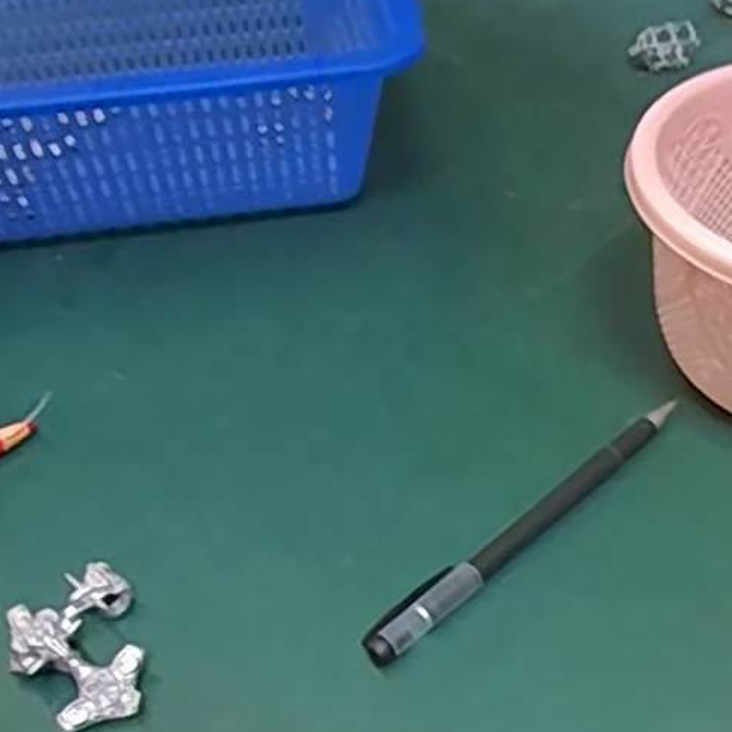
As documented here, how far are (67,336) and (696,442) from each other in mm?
256

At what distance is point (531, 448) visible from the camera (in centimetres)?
37.3

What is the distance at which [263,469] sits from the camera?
1.198 feet

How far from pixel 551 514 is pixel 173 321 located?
178 mm

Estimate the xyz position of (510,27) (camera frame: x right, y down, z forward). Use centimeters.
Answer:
(8.5, -19.5, 61.9)

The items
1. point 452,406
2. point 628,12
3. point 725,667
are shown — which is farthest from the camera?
point 628,12

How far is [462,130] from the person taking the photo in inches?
21.25

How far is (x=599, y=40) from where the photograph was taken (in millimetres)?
604

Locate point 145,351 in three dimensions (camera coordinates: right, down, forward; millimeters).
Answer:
(-88, -5, 416)

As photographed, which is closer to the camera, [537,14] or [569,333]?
[569,333]

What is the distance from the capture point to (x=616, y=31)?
24.00 inches

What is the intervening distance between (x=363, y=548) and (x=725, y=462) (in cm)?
13.6

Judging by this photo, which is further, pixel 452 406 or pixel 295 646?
pixel 452 406

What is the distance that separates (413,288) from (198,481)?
0.436 ft

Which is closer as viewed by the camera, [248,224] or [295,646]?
[295,646]

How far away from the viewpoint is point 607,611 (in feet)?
1.042

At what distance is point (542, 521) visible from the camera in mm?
343

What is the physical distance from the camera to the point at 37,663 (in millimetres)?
301

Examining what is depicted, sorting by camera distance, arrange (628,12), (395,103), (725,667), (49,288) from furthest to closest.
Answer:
(628,12) → (395,103) → (49,288) → (725,667)

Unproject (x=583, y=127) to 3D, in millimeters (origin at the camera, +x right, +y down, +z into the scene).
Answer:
(114, -123, 544)

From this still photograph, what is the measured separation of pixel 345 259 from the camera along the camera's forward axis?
17.88 inches

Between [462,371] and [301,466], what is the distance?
0.080m
